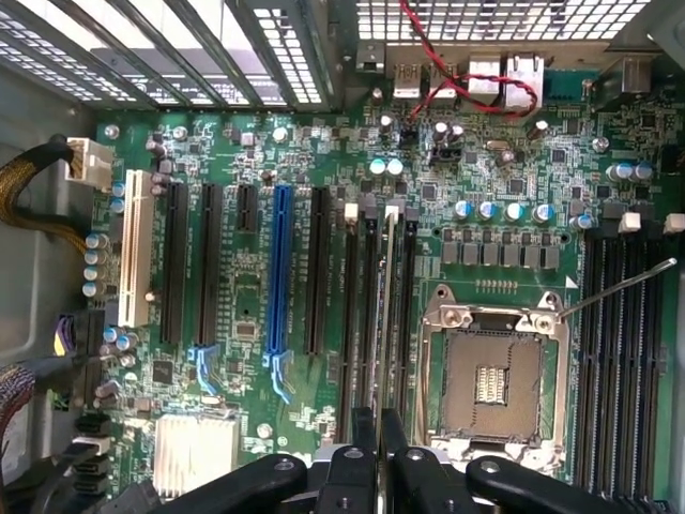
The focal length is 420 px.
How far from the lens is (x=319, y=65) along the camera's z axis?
181 millimetres

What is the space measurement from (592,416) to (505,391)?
0.046 metres

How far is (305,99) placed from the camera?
0.715 ft

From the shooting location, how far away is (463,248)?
8.73 inches

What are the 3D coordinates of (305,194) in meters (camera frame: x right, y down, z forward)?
(-0.020, -0.038, 0.235)

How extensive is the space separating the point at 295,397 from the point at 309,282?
0.215ft

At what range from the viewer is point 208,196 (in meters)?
0.230

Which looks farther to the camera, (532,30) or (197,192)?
(197,192)

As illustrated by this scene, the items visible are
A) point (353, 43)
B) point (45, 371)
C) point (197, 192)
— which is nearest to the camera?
point (45, 371)

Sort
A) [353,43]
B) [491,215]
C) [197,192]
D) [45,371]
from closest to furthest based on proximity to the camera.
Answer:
[45,371] → [353,43] → [491,215] → [197,192]

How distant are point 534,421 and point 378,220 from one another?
0.442ft

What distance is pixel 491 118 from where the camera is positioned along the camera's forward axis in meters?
0.225

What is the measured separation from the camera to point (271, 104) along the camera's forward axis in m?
0.230

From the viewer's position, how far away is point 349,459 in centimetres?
9.9

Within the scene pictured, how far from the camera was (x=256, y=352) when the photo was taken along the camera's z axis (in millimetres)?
237

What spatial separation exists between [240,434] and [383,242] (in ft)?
0.441

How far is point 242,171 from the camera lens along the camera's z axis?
0.783 ft

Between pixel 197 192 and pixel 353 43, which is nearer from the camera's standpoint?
pixel 353 43

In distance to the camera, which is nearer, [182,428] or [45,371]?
[45,371]

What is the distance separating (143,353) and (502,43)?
0.248 metres

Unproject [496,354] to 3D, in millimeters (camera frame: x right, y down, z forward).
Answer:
(82, 49, 223)

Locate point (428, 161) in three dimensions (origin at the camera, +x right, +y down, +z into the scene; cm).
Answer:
(4.7, -5.5, 22.8)

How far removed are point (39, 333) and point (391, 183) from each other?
20.5 centimetres
